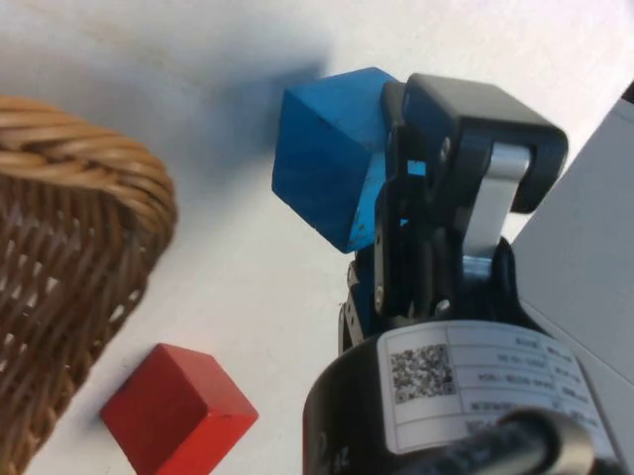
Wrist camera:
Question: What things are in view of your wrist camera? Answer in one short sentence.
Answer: I can see a wicker basket, a red cube, a blue cube and my black gripper on or above a pale surface.

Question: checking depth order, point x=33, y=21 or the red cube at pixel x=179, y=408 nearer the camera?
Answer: point x=33, y=21

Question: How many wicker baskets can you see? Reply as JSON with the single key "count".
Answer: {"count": 1}

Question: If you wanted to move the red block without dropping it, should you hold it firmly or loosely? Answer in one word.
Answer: Firmly

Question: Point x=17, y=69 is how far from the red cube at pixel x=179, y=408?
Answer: 175 mm

